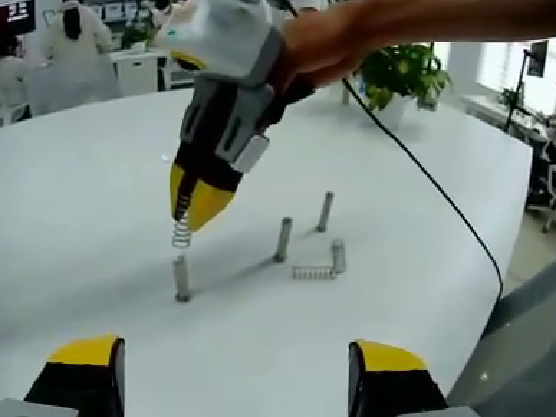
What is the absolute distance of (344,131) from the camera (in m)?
0.836

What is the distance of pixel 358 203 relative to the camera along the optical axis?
507mm

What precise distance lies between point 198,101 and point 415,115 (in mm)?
1224

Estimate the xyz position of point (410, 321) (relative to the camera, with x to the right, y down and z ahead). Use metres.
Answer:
(0.152, 0.126, 0.305)

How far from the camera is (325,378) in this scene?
0.241 metres

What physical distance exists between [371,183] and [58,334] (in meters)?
0.559

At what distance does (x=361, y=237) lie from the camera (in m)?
0.425

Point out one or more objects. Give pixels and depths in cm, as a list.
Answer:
- small spring (180, 232): 25.2 cm

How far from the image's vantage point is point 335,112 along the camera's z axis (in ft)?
3.319

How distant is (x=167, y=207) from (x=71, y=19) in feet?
7.403

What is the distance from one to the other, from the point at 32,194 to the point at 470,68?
598.5 centimetres

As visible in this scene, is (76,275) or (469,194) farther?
(469,194)

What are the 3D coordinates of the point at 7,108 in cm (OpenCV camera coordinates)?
(-201.6, -76.9, 152.2)

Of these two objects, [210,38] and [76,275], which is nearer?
[210,38]

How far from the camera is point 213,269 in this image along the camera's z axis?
1.117ft

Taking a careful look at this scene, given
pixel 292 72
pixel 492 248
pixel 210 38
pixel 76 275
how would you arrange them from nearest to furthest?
pixel 210 38 → pixel 292 72 → pixel 76 275 → pixel 492 248

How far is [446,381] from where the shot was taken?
0.238 meters

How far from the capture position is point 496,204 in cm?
58.7
